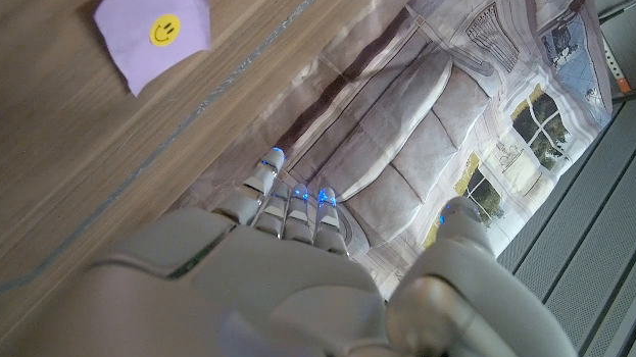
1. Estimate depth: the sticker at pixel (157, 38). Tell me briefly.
Approximately 16.8cm.
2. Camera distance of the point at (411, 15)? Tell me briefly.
Depth: 64.5cm.
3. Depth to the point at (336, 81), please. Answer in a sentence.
The depth is 58.7cm.
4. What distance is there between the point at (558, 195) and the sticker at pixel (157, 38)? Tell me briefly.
Close to 184.3cm.
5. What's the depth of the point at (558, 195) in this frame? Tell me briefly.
124.8cm, roughly.
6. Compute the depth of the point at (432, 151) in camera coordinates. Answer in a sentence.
The point at (432, 151) sits about 61.4cm away.
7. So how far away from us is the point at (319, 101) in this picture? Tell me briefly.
Roughly 57.6cm.
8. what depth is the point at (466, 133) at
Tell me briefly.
Depth: 64.5cm.
